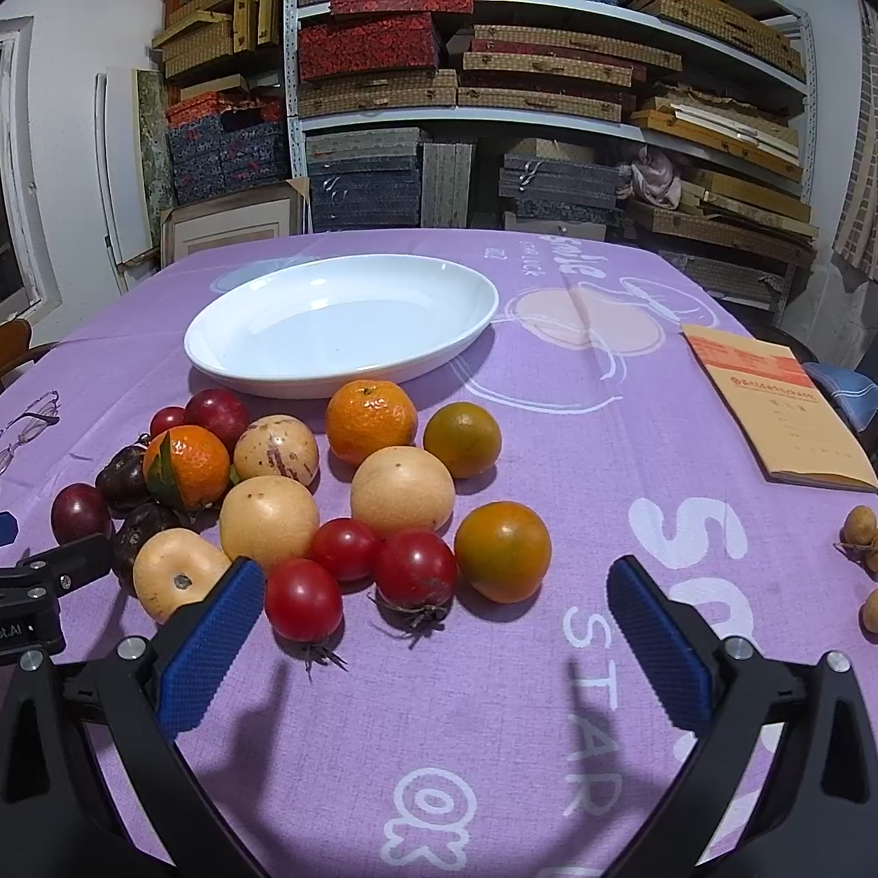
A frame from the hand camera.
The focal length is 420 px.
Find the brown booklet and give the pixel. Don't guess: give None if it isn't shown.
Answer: column 779, row 406
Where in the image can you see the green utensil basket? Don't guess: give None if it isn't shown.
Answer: None
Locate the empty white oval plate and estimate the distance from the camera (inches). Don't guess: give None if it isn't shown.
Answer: column 340, row 325, 13 inches
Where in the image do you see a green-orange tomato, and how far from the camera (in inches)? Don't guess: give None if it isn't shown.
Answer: column 502, row 551, 6 inches
